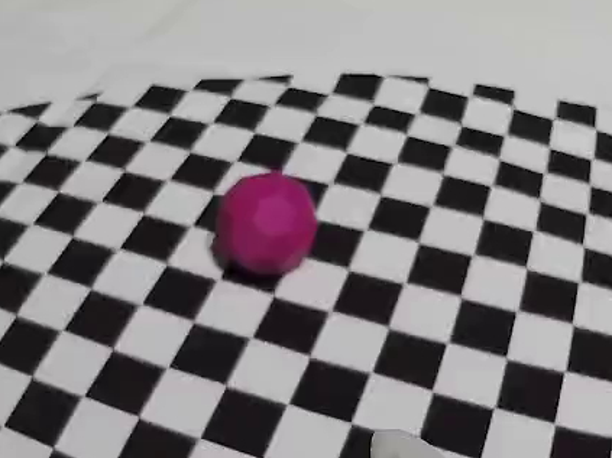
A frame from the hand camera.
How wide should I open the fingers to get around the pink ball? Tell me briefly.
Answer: Probably around 32 mm.
